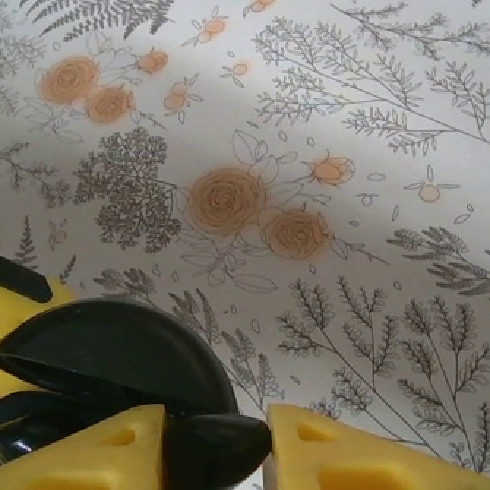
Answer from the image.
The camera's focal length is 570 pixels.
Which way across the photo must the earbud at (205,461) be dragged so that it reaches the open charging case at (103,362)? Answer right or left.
left
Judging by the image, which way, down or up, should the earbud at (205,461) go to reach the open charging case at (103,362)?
up
